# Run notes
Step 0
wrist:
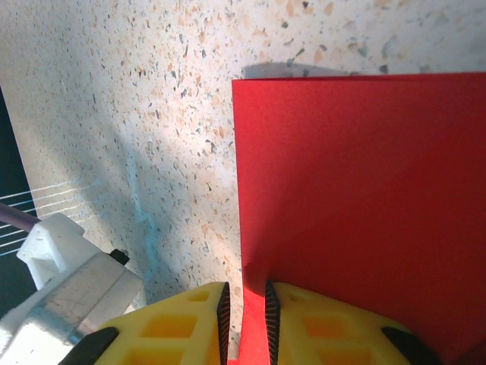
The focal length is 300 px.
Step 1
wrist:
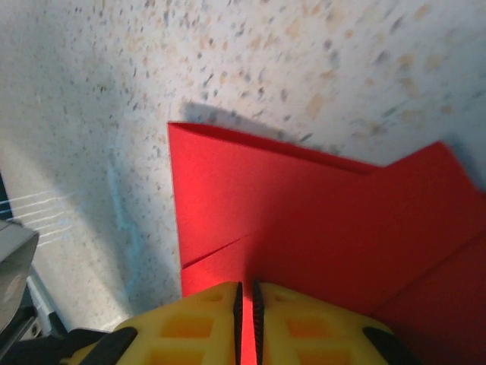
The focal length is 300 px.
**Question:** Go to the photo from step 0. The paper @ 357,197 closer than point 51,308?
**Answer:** Yes

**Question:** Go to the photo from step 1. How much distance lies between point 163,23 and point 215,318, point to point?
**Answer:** 89 mm

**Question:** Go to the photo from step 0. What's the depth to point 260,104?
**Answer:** 72 mm

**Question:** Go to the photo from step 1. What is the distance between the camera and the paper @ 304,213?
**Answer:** 70 mm

